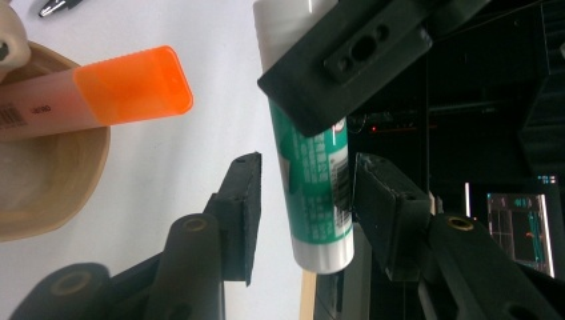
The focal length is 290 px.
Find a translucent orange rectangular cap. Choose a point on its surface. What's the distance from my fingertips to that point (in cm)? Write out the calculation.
Where the fingertips would meet: pixel (305, 176), depth: about 11.2 cm
Translucent orange rectangular cap: pixel (128, 87), depth: about 10.1 cm
Ahead = object depth - fingertip depth = 10.1 - 11.2 = -1.1 cm
Right of the fingertips: about -6.3 cm
Down from the fingertips: about -3.2 cm
Distance = sqrt(ahead^2 + right^2 + down^2) = sqrt((-1.1)^2 + (-6.3)^2 + (-3.2)^2) = 7.2 cm
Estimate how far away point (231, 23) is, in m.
0.326
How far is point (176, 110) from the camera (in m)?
0.107
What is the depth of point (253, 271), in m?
0.335
